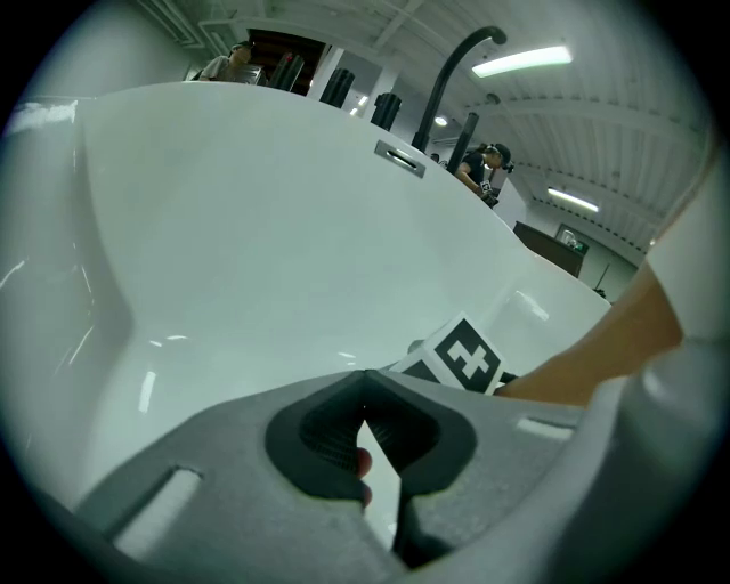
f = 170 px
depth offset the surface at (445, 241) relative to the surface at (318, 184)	13.8 cm
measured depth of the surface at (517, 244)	52.5 cm
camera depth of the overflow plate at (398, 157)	28.0 cm
